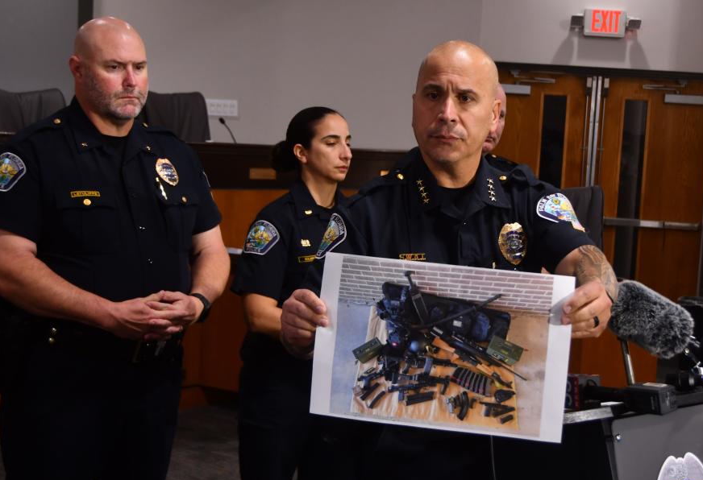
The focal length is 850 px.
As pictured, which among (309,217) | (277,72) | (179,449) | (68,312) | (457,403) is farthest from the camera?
(277,72)

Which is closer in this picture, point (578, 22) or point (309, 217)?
point (309, 217)

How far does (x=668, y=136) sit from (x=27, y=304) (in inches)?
261

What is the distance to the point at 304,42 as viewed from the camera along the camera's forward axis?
277 inches

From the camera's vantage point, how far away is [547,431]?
1.20m

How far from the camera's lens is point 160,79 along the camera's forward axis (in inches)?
265

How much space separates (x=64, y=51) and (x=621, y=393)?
5.95 metres

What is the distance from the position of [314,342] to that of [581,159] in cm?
651

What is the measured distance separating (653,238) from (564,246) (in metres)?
6.52

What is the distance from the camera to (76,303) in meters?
1.82

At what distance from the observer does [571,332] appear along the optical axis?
3.99 ft

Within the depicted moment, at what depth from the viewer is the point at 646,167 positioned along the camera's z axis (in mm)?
7428

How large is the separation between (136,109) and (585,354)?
258cm

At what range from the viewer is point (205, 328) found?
13.9 feet

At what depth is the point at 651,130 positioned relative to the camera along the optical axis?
7.40 metres

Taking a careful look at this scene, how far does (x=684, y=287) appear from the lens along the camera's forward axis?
24.3ft

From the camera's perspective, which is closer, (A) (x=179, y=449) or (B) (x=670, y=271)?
(A) (x=179, y=449)

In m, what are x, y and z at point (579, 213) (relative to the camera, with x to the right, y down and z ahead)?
(0.74, -0.08, 2.77)

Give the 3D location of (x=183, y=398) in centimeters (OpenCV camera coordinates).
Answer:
(-83, 78, 422)

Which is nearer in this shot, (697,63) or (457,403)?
(457,403)

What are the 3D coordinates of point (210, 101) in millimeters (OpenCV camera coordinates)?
(-1134, -1120, 6870)

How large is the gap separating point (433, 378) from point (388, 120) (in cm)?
601

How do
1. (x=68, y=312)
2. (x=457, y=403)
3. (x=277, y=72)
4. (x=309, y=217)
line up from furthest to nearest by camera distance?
(x=277, y=72), (x=309, y=217), (x=68, y=312), (x=457, y=403)
